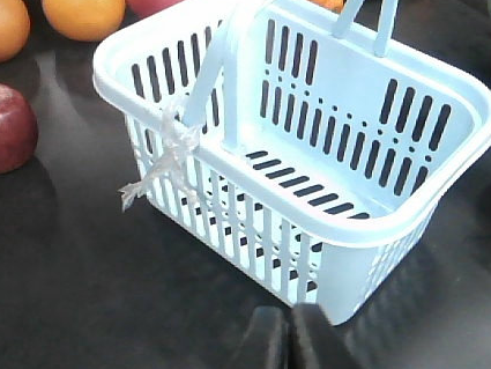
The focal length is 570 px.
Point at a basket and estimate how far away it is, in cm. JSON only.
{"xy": [337, 130], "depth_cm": 51.7}
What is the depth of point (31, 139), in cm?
52.8
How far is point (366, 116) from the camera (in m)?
0.49
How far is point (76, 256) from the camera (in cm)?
47.6
